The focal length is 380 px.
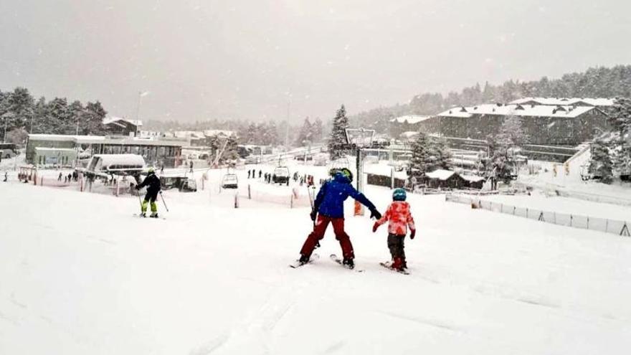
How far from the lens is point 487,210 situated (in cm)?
2391

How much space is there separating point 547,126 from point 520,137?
12088mm

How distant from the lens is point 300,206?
2173 cm

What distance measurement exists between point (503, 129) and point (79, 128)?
78431 mm

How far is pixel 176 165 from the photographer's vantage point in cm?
5503

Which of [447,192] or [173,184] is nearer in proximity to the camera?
[173,184]

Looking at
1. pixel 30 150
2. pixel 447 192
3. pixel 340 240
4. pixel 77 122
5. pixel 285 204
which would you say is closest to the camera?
pixel 340 240

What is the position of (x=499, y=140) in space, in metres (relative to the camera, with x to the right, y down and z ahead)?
(26.47, -5.26, 54.91)

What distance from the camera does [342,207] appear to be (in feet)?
20.9

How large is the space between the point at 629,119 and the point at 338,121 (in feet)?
136

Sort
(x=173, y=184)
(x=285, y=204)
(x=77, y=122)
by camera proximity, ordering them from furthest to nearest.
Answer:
(x=77, y=122)
(x=173, y=184)
(x=285, y=204)

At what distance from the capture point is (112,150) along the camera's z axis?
48.1 meters

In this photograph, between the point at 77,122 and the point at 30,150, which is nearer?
the point at 30,150

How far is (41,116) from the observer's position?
79.2 m

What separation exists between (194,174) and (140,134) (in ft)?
98.4

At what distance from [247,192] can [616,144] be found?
49.5 m

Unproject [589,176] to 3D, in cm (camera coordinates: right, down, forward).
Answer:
(3724, -10, 5194)

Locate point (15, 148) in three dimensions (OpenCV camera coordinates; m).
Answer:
(-50.53, -4.83, 64.25)

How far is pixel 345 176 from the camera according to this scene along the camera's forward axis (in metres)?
6.56

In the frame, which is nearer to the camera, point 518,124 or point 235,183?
point 235,183

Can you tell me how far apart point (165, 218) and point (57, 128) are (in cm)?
7709

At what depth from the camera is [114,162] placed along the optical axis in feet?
94.3

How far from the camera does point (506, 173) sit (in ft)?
170
